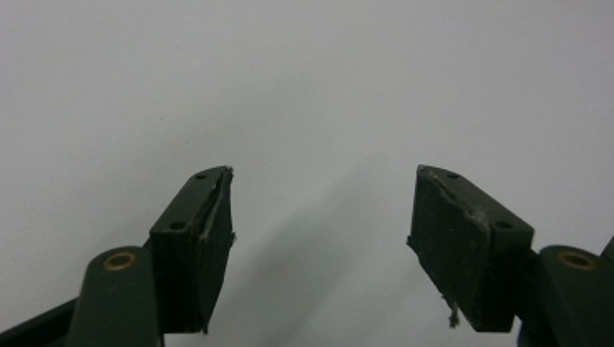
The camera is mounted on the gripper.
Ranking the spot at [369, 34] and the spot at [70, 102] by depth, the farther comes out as the spot at [369, 34].
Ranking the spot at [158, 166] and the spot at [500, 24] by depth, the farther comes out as the spot at [500, 24].
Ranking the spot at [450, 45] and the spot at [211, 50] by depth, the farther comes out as the spot at [450, 45].
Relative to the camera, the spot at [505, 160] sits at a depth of 19.3 cm.
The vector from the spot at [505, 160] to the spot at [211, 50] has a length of 16.4 cm.
